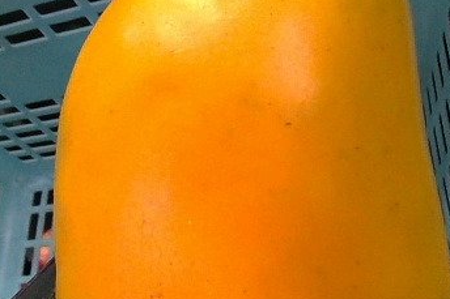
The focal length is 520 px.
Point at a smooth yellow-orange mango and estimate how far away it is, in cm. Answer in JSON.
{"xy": [257, 290], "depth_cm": 6.1}
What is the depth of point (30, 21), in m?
0.264
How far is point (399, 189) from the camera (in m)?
0.067
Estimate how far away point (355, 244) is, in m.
0.063
